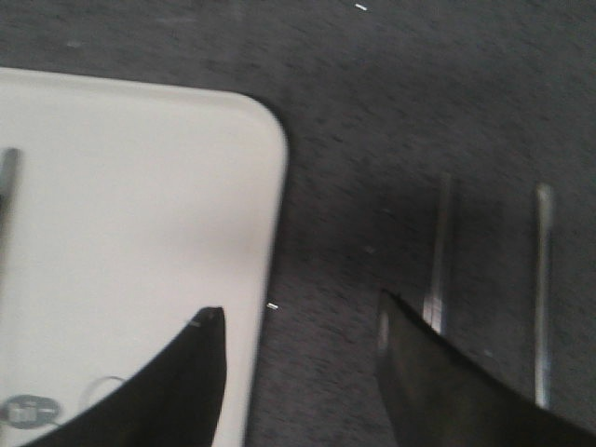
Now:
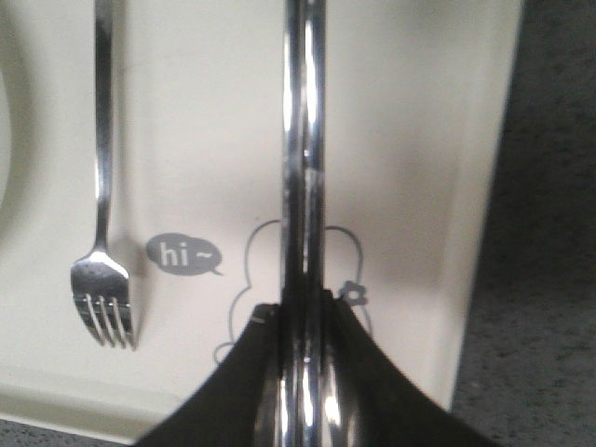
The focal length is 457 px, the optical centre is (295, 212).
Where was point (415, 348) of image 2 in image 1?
out of view
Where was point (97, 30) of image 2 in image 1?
out of view
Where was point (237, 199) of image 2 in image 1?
[76, 364]
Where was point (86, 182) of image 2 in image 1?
out of view
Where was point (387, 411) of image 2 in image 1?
on the gripper
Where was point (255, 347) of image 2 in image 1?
on the gripper
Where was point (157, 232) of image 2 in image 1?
[11, 394]
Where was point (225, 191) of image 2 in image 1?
[67, 358]
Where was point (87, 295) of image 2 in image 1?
out of view
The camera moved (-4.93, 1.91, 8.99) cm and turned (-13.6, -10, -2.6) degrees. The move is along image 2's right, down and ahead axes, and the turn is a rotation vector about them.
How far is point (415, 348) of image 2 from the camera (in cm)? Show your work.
In image 1: out of view, so can't triangulate
Depth ~ 18.9 cm
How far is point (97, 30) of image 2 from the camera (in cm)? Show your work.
In image 1: out of view, so can't triangulate
Depth ~ 17.4 cm
